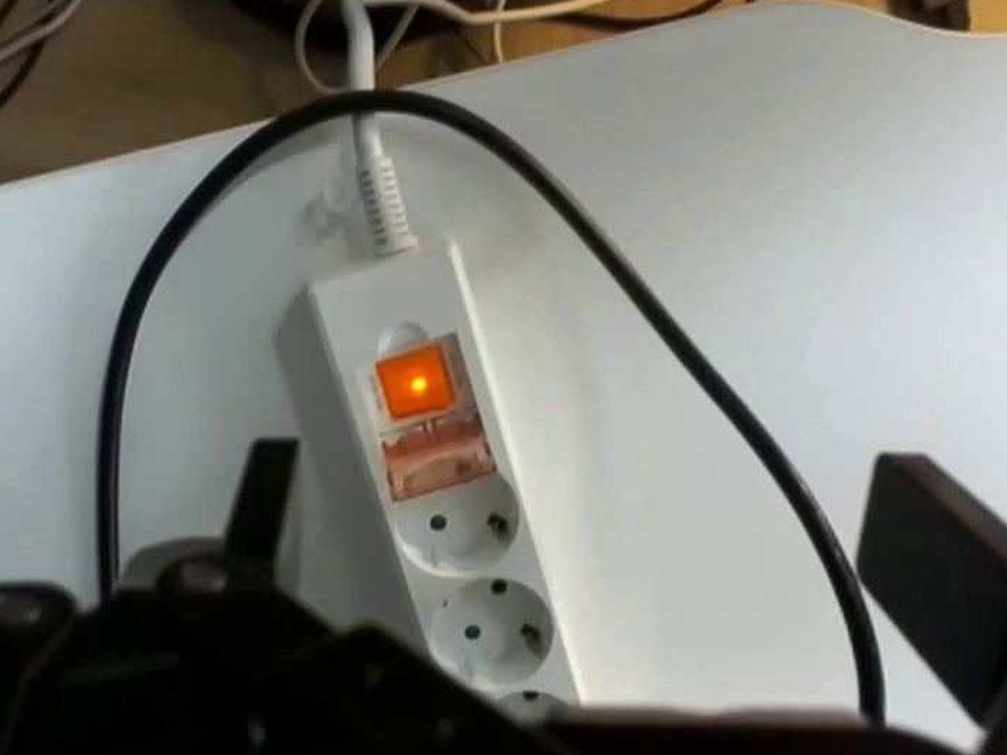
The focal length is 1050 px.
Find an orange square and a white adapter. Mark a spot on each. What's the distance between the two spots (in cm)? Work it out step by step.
Orange square: at (414, 373), depth: about 32.7 cm
White adapter: at (420, 516), depth: about 34.0 cm
Difference in the image plane: about 4.7 cm
Depth difference = 34.0 - 32.7 = 1.3 cm
Straight-line distance = sqrt(difference in the image plane^2 + depth difference^2) = sqrt(4.7^2 + 1.3^2) = 4.9 cm
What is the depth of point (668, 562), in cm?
37.8
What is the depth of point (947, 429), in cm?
37.0
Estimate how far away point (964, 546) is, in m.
0.134
